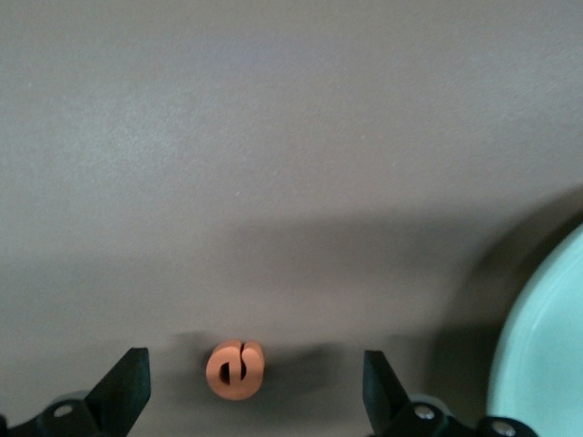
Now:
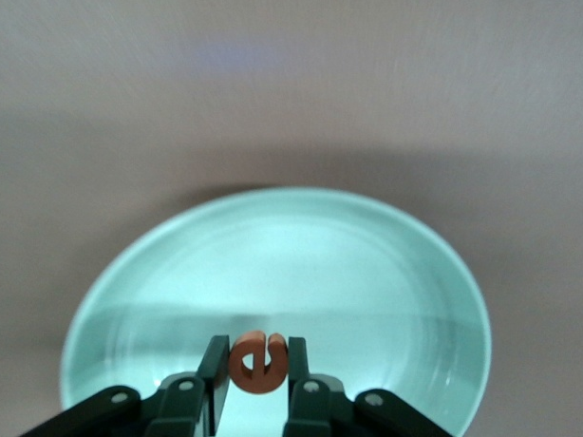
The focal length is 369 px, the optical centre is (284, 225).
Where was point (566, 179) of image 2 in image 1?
out of view
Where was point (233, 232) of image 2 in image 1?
out of view
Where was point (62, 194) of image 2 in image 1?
[430, 222]
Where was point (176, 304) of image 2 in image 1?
[561, 322]
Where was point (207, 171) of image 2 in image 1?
[571, 173]
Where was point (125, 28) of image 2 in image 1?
[484, 55]
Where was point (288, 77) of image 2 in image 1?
out of view
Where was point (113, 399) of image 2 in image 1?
on the gripper
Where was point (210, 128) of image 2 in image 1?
[570, 129]
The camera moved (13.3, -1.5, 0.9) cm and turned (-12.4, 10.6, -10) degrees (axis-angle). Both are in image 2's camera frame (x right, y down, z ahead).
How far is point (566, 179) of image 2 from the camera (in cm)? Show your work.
In image 1: out of view, so can't triangulate
Depth ≈ 18.4 cm
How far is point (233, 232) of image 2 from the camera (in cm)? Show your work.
In image 1: out of view, so can't triangulate
Depth ≈ 16.4 cm
